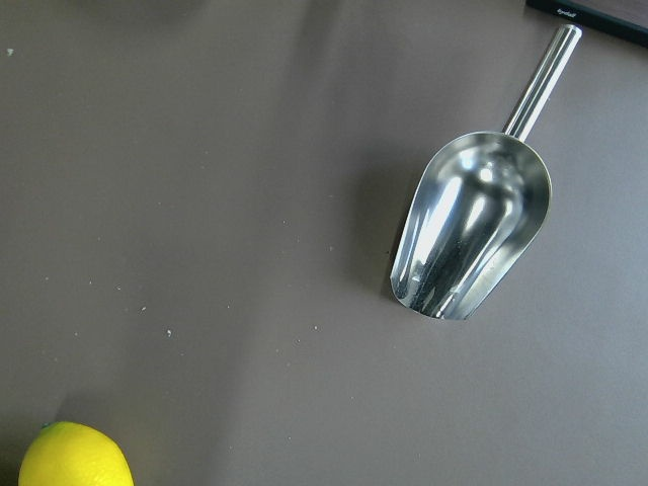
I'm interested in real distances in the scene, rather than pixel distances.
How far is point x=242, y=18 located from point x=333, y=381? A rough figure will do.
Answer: around 302 millimeters
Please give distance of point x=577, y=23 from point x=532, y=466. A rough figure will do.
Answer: around 371 millimeters
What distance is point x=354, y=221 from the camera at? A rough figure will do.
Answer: around 378 millimeters
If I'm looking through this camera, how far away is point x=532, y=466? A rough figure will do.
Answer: around 371 millimeters
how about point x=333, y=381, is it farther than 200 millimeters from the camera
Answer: yes
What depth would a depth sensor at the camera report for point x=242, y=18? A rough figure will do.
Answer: around 384 millimeters
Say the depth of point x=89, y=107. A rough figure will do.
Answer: around 371 millimeters
